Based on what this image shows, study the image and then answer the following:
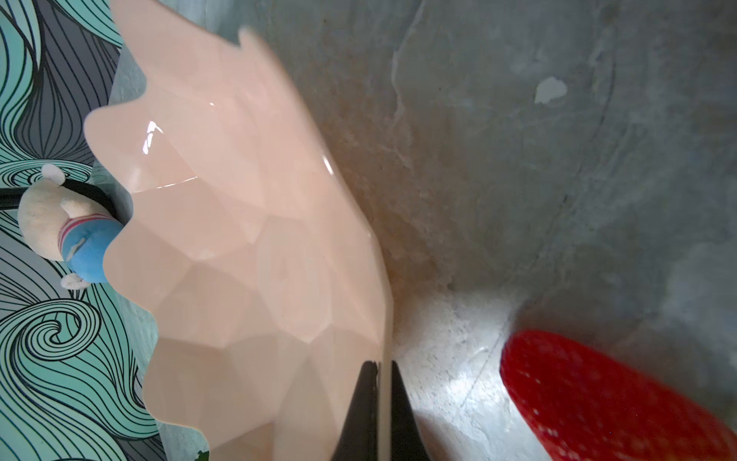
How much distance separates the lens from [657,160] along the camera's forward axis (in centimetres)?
7.2

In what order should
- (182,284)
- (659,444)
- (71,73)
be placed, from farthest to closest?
(71,73) > (182,284) > (659,444)

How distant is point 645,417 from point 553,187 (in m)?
0.062

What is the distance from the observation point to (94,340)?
0.551 meters

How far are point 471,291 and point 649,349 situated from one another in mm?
54

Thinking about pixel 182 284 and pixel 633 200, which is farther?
pixel 182 284

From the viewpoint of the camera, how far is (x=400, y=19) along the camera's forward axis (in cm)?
10.6

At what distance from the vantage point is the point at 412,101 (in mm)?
109

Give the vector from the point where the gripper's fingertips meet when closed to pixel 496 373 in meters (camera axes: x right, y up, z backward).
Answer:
(0.050, -0.007, -0.015)

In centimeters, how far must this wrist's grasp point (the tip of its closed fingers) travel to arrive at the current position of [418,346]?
4.1

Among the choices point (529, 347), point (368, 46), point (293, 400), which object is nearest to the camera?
point (529, 347)

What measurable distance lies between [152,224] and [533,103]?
244mm

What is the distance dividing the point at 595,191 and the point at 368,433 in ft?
0.301

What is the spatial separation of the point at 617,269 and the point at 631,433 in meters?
0.041

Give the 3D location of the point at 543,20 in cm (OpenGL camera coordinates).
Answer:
(5.1, 6.0, -8.1)

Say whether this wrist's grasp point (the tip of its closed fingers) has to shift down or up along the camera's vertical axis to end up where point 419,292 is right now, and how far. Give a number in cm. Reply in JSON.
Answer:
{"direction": "up", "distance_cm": 2.1}

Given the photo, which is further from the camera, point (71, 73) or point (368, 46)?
point (71, 73)

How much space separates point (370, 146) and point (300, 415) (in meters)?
0.161

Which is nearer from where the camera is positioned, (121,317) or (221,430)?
(221,430)

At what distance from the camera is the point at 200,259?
0.204 m

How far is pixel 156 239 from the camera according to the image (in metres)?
0.194

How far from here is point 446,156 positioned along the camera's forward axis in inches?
4.14

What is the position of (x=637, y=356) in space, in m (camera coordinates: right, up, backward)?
(0.082, -0.039, -0.082)

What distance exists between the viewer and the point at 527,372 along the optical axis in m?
0.085

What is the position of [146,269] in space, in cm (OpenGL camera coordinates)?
(-17.5, -3.0, -19.5)

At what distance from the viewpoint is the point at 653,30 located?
0.225ft

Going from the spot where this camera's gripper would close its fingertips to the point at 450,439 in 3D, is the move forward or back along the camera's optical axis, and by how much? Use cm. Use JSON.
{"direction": "forward", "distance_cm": 3.4}
